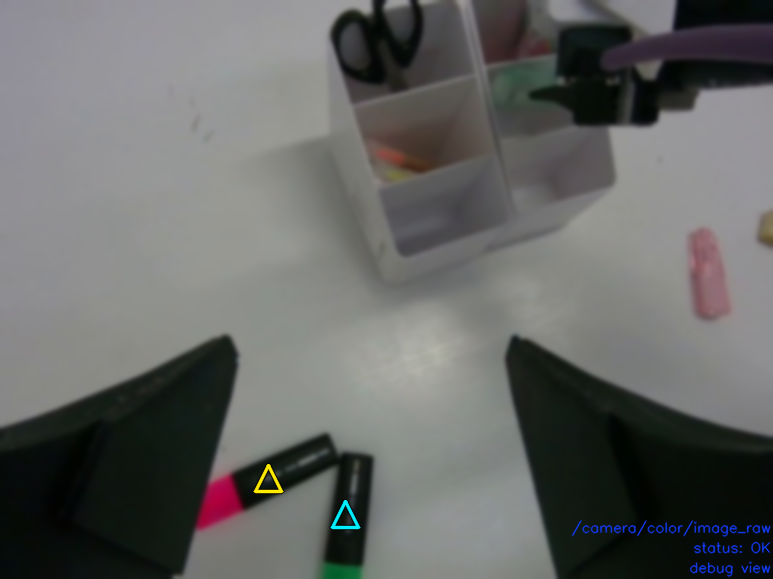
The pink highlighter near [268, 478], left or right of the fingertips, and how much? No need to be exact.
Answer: Close to 8 centimetres to the left.
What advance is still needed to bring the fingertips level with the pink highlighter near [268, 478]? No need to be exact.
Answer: The pink highlighter near [268, 478] is 3 centimetres ahead.
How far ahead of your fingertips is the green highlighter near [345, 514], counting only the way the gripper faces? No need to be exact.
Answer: Estimated 1 centimetre.
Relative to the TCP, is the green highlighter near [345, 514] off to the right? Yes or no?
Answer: No.
